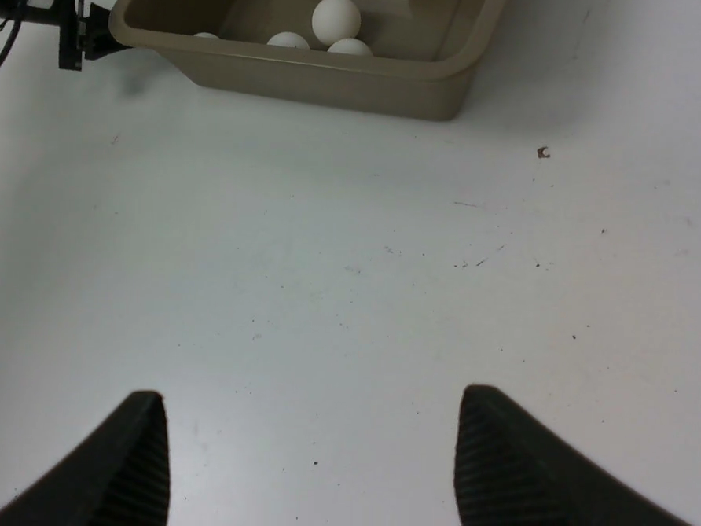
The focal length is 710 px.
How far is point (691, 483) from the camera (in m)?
0.382
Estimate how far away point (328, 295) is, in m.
0.499
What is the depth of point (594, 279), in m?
0.449
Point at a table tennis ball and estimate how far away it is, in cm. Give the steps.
Position in the image: (335, 16)
Edge pixels: (312, 27), (359, 10)
Span in pixels = sqrt((359 - 312)^2 + (27 - 10)^2) = 50 px
Real span: about 4.0 cm
Distance = focal length * real span / span in pixels = 710 * 4.0 / 50 = 56.8 cm
